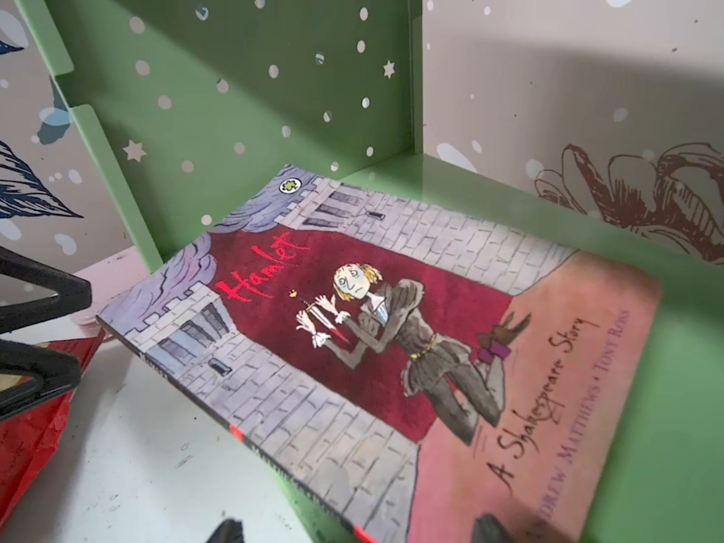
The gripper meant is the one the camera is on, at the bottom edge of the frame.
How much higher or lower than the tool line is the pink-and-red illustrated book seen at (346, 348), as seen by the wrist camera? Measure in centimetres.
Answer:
up 0.4
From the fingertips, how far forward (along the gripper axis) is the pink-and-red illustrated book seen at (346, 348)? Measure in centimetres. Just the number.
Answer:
6.9
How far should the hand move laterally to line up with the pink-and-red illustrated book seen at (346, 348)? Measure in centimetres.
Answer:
left 0.5
